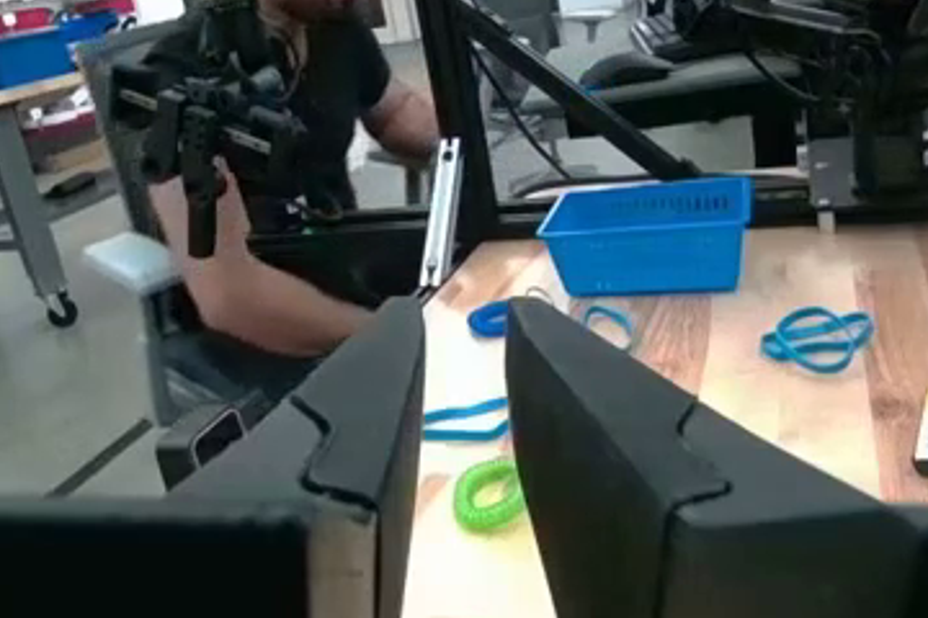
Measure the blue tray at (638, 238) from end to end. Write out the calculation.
Real size ≈ 13.7 cm
Opposite edges: (548, 243), (741, 233)
Apparent size = √((741 − 548)² + (243 − 233)²) = 193 px
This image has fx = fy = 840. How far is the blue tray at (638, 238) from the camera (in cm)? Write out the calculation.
Distance from the camera = focal length × real size ÷ apparent size = 840 × 13.7 ÷ 193 = 59.6 cm
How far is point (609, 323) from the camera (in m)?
0.604
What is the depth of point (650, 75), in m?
1.137
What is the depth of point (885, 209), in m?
0.661
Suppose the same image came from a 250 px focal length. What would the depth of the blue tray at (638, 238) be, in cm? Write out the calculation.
Distance from the camera = focal length × real size ÷ apparent size = 250 × 13.7 ÷ 193 = 17.7 cm
